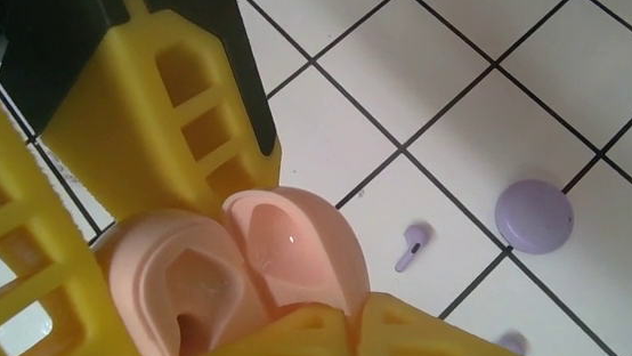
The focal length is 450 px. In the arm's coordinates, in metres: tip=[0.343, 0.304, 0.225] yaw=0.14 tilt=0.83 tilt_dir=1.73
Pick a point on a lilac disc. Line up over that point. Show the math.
Lilac disc: at (534, 216)
Spot straight below the gripper: (360, 328)
Gap right in the picture ≈ 0.114 m
Gap up in the picture ≈ 0.066 m
Picture right, in the arm's axes = (cos(yaw), sin(yaw)) = (cos(0.14), sin(0.14)) = (0.990, 0.140)
Picture up, in the arm's axes = (-sin(yaw), cos(yaw)) = (-0.140, 0.990)
Move = gap right × picture right + gap up × picture up = 0.114 × (0.990, 0.140) + 0.066 × (-0.140, 0.990) = (0.104, 0.081) m
Goal = tip + move = (0.343, 0.304) + (0.104, 0.081) = (0.447, 0.385) m
Distance to move = √(0.104² + 0.081²) = 0.132 m
Lined up before moving (within 0.02 m)? 0.132 ≥ 0.02, so no
